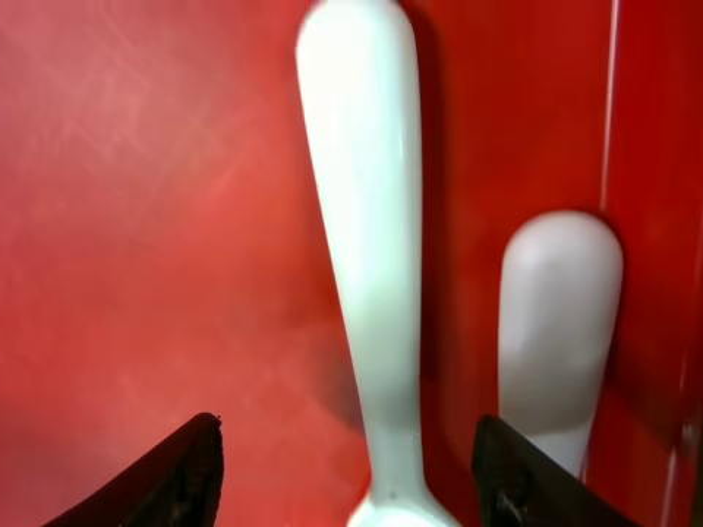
| lens-to-point (129, 224) distance | 116 millimetres. |
| which nearer point (237, 25) vs point (173, 359) | Point (237, 25). |
| point (237, 25) → point (173, 359) length | 84 millimetres. |
| point (336, 245) distance from lens | 97 millimetres. |
| closer to viewer point (208, 300) vs point (388, 188) | Point (388, 188). |
